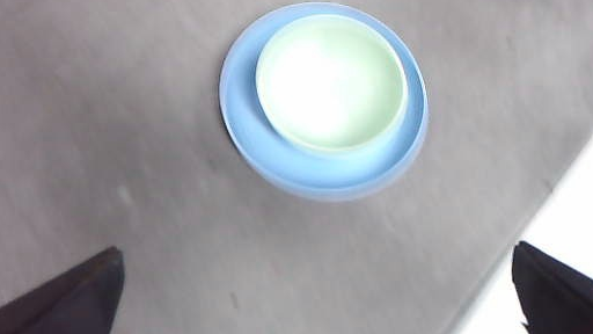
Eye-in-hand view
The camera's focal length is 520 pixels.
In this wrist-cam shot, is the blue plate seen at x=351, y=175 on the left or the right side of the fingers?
right
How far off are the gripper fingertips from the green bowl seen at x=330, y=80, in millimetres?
421 millimetres
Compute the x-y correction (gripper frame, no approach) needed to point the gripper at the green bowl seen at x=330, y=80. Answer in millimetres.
right: 10 millimetres, down: 67 millimetres
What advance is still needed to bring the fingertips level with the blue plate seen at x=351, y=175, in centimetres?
34.8 centimetres
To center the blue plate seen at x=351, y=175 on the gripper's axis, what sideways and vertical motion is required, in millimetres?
right: 29 millimetres, down: 142 millimetres
